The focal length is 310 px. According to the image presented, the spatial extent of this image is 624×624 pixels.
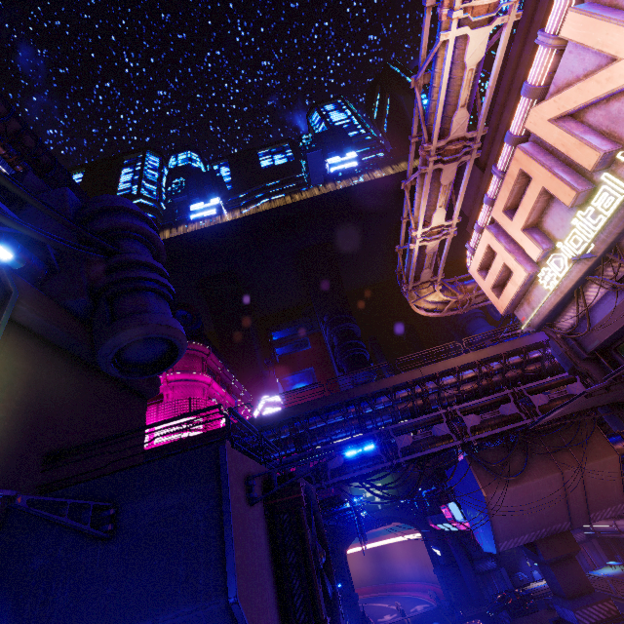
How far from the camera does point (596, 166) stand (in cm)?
964

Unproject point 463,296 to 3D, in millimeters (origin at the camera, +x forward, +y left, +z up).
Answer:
(25172, -12232, 1219)

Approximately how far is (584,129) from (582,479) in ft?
79.1

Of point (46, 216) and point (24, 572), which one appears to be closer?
point (24, 572)

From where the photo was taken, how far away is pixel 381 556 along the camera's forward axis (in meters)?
67.4

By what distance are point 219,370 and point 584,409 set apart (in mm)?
43887

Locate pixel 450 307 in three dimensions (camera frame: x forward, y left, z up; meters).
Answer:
(26.89, -11.97, 0.38)

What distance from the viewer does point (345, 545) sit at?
1880 inches

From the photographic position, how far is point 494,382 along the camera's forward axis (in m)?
23.2

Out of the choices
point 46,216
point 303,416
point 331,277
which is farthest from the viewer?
point 331,277

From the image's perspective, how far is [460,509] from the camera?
2806cm

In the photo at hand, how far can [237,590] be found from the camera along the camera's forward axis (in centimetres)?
552

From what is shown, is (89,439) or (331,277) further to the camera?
(331,277)

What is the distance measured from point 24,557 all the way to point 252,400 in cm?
5630

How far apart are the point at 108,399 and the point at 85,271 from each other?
14.9 ft

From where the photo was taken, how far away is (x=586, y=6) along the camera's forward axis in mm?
8883

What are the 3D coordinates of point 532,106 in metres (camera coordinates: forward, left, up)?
(12.34, -8.73, 8.11)

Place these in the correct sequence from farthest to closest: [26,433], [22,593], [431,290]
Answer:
[431,290]
[26,433]
[22,593]

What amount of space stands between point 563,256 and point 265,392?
2196 inches

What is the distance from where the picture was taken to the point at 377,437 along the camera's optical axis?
22062mm

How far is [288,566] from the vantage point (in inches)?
304

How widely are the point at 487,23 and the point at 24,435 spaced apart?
19429mm
